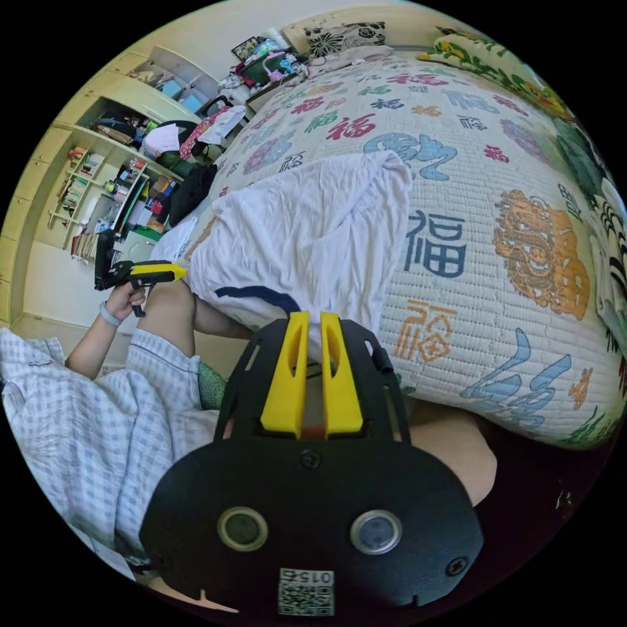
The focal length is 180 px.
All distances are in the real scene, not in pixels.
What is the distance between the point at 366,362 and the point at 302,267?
18.8 cm

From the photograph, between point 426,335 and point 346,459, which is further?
point 426,335

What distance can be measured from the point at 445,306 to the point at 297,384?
16.6 cm

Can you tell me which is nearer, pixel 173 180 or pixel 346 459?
pixel 346 459

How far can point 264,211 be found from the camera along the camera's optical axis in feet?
1.01

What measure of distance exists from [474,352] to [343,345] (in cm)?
15.0

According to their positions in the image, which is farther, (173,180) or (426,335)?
(173,180)

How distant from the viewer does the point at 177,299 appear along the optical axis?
0.42 meters

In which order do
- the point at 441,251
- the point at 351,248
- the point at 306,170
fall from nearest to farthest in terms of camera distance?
the point at 441,251
the point at 351,248
the point at 306,170

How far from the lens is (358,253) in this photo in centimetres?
20.7

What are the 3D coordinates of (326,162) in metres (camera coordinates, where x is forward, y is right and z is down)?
(0.258, 0.021, -0.277)

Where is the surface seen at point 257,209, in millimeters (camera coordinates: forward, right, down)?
(322, -117, -221)

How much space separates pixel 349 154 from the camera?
0.24 meters

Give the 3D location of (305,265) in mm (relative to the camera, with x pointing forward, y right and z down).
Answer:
(239, -12, -72)

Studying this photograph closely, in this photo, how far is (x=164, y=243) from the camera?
522 mm

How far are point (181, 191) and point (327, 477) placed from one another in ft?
2.99

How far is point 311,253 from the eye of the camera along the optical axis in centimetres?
23.9

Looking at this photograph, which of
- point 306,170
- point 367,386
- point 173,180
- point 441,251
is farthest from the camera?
point 173,180

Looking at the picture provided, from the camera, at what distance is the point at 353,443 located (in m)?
0.05

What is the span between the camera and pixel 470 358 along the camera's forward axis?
0.457ft

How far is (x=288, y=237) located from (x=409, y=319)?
8.19 inches

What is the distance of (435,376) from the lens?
0.16 metres

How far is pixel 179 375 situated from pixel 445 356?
0.43 meters
